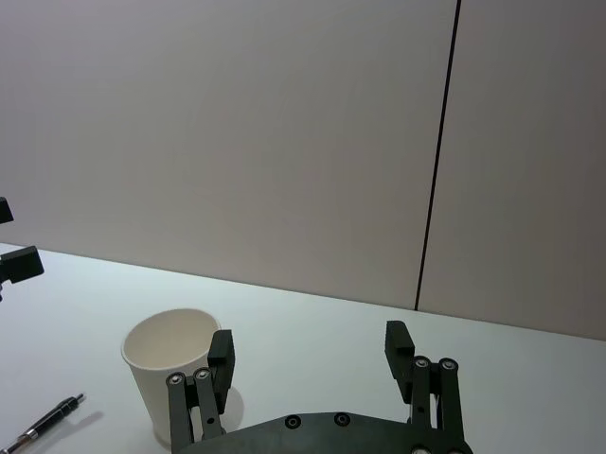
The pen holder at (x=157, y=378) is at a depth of 0.35 m.
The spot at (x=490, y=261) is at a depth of 0.56 m.
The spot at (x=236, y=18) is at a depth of 0.52 m.
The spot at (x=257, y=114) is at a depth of 0.57 m.
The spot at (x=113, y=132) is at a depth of 0.64 m.
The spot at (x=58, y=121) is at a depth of 0.65 m.
